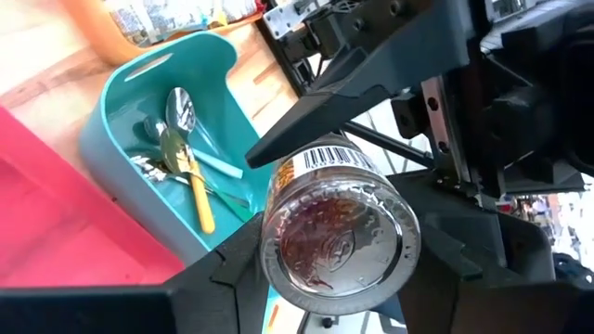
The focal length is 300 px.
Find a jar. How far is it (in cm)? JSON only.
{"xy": [341, 244], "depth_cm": 7.3}
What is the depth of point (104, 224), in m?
0.302
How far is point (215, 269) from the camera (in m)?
0.064
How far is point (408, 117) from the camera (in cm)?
14.3
